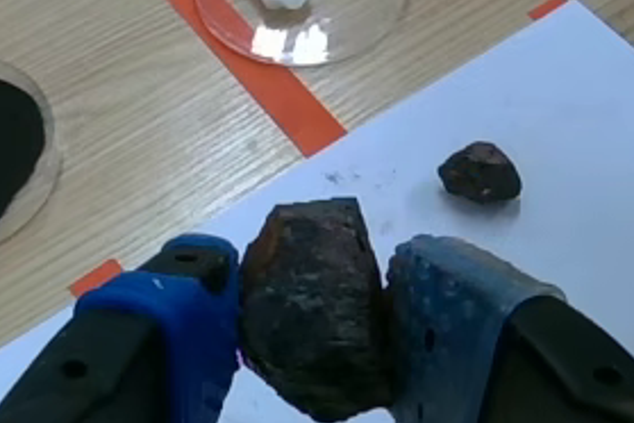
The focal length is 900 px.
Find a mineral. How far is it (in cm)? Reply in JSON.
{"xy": [317, 294], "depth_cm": 13.3}
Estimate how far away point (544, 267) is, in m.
0.318
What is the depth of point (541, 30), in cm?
36.7
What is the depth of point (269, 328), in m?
0.135
